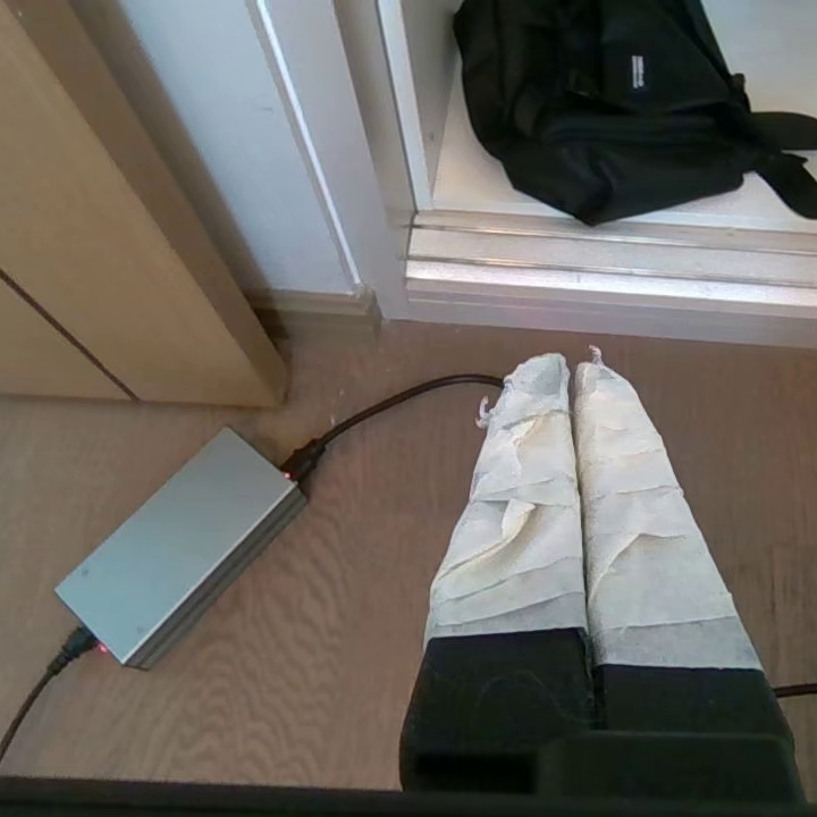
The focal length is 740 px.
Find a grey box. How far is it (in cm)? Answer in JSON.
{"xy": [169, 559], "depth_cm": 67.9}
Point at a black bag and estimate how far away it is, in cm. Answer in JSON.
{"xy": [618, 126], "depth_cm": 73.7}
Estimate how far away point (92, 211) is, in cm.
48.8
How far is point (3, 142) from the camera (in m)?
0.433
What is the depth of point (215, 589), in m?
0.698
